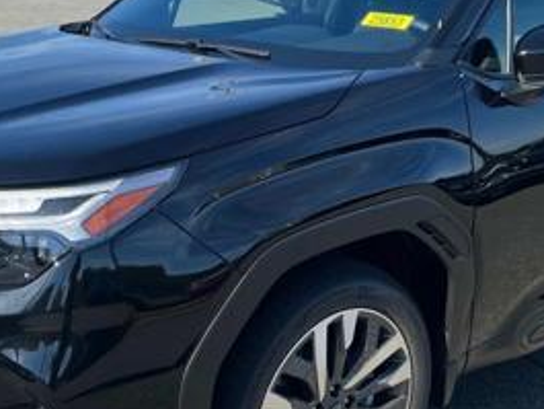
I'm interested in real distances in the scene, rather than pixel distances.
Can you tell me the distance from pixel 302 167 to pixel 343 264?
344mm

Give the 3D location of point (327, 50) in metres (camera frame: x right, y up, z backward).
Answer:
(0.17, 0.47, -3.19)

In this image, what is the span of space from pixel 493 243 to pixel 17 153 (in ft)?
4.71

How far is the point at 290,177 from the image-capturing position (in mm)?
2548

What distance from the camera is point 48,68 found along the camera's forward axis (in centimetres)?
317

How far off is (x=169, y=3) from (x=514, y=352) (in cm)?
182

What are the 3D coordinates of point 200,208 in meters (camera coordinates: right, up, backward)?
(-0.16, -0.01, -2.40)

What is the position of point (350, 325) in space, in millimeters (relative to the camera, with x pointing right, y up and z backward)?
(209, -323, -2788)

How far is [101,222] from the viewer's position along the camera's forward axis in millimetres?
2308

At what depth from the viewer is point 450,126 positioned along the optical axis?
9.60 ft

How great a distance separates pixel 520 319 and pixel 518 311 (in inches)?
1.4

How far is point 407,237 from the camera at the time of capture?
288 centimetres

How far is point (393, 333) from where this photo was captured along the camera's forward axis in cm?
293

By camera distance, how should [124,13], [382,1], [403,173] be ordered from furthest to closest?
[124,13]
[382,1]
[403,173]

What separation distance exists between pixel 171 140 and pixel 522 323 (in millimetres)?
1444

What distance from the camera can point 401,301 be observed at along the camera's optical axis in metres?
2.89

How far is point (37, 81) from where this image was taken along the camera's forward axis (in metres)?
3.00

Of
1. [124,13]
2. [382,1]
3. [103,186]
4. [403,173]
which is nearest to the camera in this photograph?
[103,186]

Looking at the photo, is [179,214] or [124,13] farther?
[124,13]

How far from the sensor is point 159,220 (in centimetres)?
235

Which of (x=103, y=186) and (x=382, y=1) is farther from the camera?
(x=382, y=1)

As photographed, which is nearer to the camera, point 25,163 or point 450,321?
point 25,163

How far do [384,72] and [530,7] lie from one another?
0.67 m
